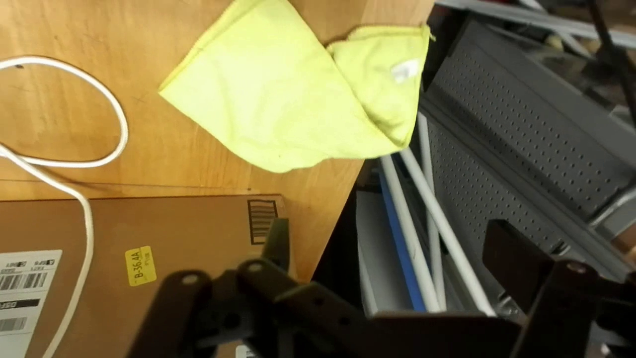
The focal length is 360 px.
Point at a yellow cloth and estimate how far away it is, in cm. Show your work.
Location: (296, 106)
Edge pixels: (178, 66), (415, 112)
Size in the image = √((415 - 178)² + (112 - 66)²) = 241 px
Actual size ≈ 25.7 cm
Distance from the camera = focal length × actual size / size in the image = 360 × 25.7 / 241 = 38.4 cm
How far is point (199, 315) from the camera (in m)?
0.10
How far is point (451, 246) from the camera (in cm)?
103.5
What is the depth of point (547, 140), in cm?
90.1
